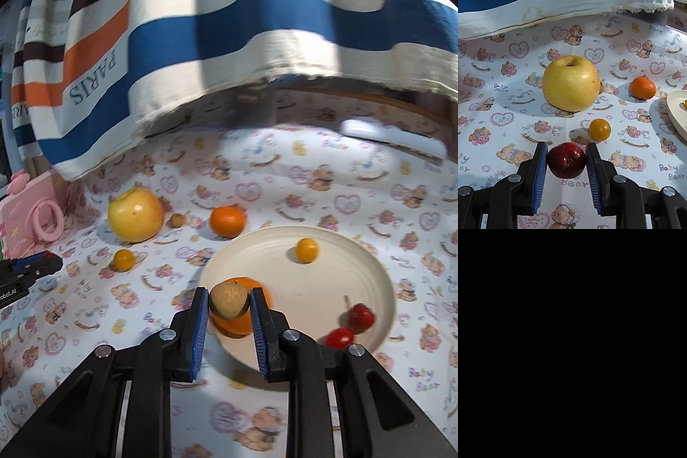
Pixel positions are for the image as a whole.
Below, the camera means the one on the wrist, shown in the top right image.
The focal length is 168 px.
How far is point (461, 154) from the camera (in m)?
0.169
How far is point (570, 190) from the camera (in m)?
0.152
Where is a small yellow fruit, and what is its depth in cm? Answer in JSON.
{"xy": [600, 129], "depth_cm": 19.9}
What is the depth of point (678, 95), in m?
0.295
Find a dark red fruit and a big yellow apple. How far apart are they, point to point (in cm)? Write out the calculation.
Dark red fruit: pixel (567, 159), depth ≈ 10.8 cm
Big yellow apple: pixel (571, 86), depth ≈ 21.3 cm
Gap across the image ≈ 5.9 cm
Depth gap = 21.3 - 10.8 = 10.5 cm
Total distance = √(gap across the image² + depth gap²) = √(5.9² + 10.5²) = 12.0 cm
